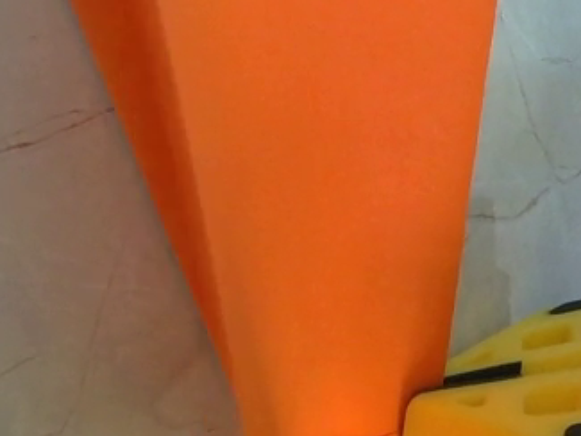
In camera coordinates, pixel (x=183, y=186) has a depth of 100 mm.
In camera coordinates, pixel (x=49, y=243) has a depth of 91 mm.
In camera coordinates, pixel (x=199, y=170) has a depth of 100 mm.
